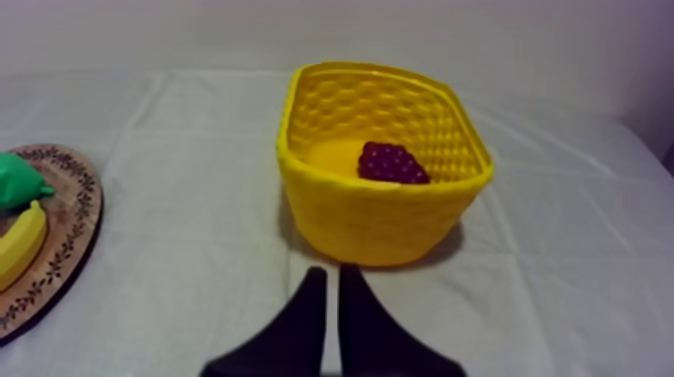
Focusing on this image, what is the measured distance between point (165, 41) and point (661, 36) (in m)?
0.998

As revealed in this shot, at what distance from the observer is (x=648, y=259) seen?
389 mm

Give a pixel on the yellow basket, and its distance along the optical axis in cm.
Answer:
(381, 216), 28.2 cm

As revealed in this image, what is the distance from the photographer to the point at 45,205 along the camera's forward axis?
0.333 metres

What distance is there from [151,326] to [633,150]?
31.87 inches

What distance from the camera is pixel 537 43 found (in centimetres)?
61.9

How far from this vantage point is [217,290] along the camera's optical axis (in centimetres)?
30.6

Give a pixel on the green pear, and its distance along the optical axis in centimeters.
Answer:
(19,178), 31.0 centimeters

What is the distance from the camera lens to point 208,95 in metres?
0.541

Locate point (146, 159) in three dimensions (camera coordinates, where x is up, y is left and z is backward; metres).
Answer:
(0.035, 0.237, -0.418)

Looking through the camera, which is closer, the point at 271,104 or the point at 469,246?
the point at 469,246

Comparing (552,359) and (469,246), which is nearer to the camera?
(552,359)

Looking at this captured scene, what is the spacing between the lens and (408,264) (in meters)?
0.353

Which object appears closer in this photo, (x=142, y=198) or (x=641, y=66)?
(x=142, y=198)

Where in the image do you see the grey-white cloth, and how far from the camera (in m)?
(562, 292), 0.342 m

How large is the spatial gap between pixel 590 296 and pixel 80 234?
0.515 meters

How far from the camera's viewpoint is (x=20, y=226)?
27.8 cm

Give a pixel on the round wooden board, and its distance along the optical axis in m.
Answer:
(69, 236), 0.305 m

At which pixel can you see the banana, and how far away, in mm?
(21, 246), 267 mm

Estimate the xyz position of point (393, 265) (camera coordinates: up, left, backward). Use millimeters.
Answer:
(-69, -42, -350)

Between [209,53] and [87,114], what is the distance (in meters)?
0.228

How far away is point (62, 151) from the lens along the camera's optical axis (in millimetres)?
391
